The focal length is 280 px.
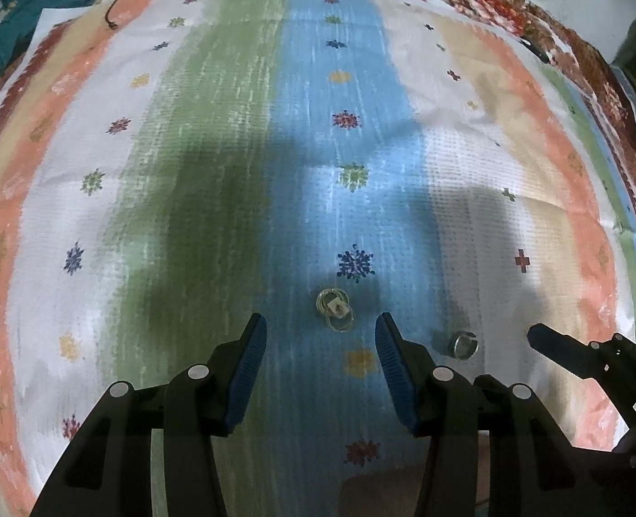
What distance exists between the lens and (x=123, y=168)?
15.8cm

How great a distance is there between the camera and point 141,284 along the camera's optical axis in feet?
0.458

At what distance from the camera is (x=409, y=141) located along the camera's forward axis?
0.194 metres

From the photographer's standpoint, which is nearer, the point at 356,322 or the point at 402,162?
the point at 356,322

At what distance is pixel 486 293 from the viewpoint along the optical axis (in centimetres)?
17.2

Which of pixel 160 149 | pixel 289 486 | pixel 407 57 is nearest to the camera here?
pixel 289 486

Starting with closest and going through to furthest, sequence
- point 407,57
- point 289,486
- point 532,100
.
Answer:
point 289,486, point 407,57, point 532,100

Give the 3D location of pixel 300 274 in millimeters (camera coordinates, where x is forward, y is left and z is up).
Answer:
(160, 10, -9)

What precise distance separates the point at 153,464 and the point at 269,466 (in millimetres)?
71

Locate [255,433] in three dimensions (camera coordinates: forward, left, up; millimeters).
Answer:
(128, 34, -96)

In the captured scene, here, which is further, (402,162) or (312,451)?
(402,162)

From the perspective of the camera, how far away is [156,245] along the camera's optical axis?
0.484 ft

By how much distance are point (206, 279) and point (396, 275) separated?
0.113 meters

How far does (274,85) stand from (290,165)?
87 millimetres

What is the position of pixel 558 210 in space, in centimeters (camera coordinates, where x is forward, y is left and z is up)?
(20.8, -25.2, 4.9)

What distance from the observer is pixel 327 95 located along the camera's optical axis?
0.202m

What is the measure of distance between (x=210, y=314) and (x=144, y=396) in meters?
0.076

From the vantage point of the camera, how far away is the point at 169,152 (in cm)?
16.8

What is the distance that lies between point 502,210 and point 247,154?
0.204 metres

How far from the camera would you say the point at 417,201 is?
183 millimetres

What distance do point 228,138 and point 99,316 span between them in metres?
0.148

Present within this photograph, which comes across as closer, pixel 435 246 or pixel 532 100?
pixel 435 246

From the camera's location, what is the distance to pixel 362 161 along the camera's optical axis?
18.4 centimetres
